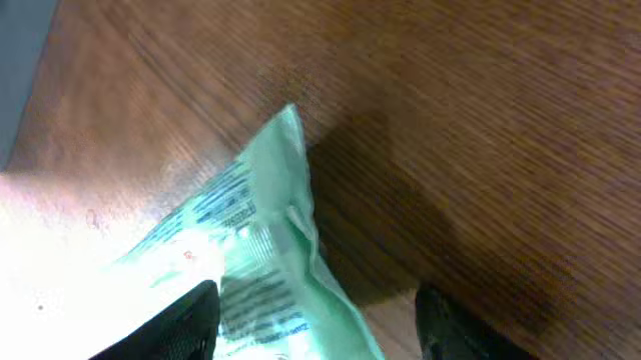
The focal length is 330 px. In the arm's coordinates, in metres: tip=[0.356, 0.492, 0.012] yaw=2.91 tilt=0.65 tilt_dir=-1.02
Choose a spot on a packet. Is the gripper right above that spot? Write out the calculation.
Packet: at (236, 239)
Going straight down, the gripper lands at: (316, 297)
Gap right in the picture ≈ -0.018 m
Gap up in the picture ≈ 0.017 m
Picture right, in the arm's axes = (cos(yaw), sin(yaw)) = (cos(2.91), sin(2.91)) = (-0.973, 0.230)
Picture up, in the arm's axes = (-sin(yaw), cos(yaw)) = (-0.230, -0.973)
Move = gap right × picture right + gap up × picture up = -0.018 × (-0.973, 0.230) + 0.017 × (-0.230, -0.973) = (0.014, -0.021) m
Target = tip + move = (0.356, 0.492) + (0.014, -0.021) = (0.370, 0.471) m
Length of the move = √(0.014² + (-0.021)²) = 0.025 m
Lined up (within 0.02 m)? 0.025 ≥ 0.02, so no
